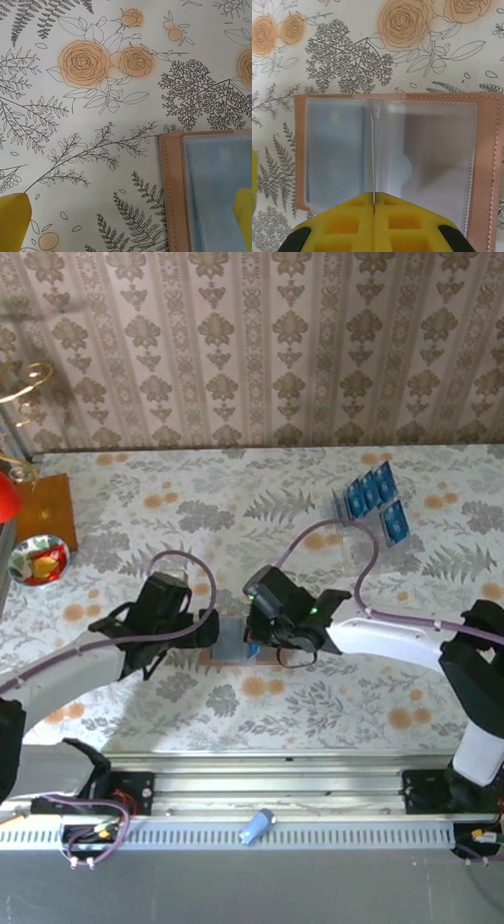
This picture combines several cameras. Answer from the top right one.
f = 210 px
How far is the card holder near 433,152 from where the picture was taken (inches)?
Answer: 5.4 in
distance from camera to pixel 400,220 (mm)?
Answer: 73 mm
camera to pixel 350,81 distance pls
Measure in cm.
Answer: 16.4 cm
